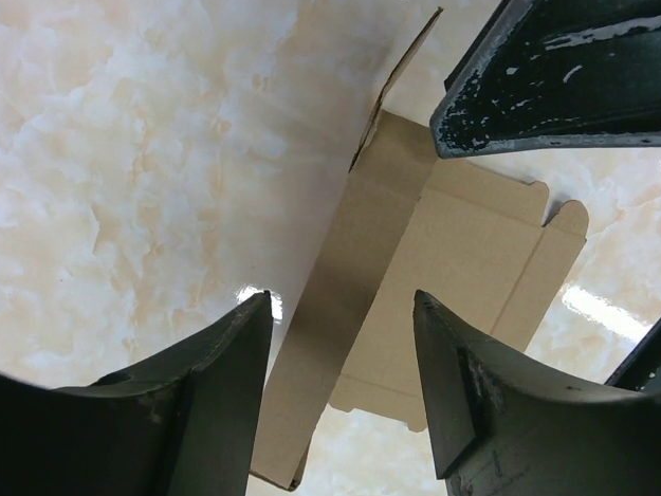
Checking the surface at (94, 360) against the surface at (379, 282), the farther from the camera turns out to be the surface at (94, 360).
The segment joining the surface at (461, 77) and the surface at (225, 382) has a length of 9 centimetres.
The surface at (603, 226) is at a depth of 22 centimetres.
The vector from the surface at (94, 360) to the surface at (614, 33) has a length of 28 centimetres.
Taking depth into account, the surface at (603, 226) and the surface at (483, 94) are 17 centimetres apart.
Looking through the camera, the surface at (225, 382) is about 9 centimetres away.
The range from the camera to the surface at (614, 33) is 8 centimetres.
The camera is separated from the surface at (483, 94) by 10 centimetres.
